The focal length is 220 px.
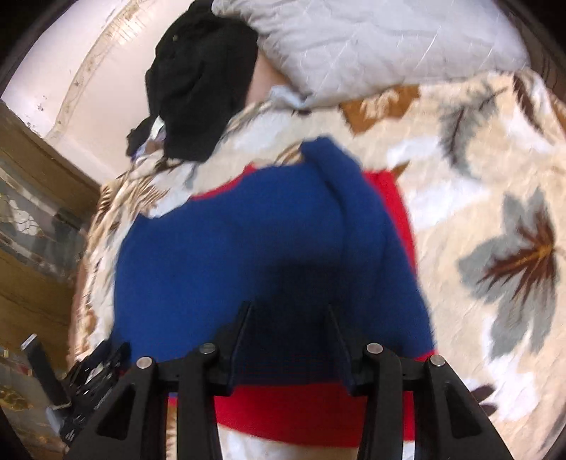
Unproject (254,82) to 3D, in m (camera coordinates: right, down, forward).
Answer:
(-0.068, -0.346, 0.349)

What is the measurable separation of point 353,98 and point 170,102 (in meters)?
0.37

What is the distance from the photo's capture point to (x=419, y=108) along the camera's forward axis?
0.19 meters

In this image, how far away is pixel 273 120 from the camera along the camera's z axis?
31.1cm

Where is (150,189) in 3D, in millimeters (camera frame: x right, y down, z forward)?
(-309, -135, 409)

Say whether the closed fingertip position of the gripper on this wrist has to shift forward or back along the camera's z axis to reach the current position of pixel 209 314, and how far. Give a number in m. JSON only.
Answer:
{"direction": "forward", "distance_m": 0.035}

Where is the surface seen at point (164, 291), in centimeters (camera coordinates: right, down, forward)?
(-12.9, 4.4, 20.1)

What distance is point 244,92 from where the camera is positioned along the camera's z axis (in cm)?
36.1

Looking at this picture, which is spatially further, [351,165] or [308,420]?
[351,165]

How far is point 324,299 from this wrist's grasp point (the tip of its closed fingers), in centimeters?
2.6

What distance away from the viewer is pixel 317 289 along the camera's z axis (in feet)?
0.47

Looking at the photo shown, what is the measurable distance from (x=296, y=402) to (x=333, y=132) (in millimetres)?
278

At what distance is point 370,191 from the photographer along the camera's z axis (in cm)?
15.3

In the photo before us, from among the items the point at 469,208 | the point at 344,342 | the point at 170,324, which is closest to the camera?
the point at 344,342

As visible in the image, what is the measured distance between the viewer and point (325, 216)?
0.17 meters

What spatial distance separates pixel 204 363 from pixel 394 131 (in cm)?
26.8

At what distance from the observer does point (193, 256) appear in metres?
0.20

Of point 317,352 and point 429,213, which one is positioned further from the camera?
point 429,213

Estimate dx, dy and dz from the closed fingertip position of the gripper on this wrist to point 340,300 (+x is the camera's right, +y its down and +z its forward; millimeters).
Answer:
(34, -4, 6)

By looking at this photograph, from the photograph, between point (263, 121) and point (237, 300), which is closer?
point (237, 300)

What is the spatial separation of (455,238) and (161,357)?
0.29 m

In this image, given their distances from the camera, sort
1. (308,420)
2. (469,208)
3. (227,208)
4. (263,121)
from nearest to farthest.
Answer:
(308,420) < (469,208) < (227,208) < (263,121)

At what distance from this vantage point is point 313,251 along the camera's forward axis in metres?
0.16

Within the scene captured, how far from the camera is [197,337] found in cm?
16.1

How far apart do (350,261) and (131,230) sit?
0.35 m

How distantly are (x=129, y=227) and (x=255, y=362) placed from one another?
0.43 metres

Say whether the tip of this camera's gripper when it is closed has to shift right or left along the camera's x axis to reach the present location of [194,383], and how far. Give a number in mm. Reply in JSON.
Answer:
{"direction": "left", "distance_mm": 31}
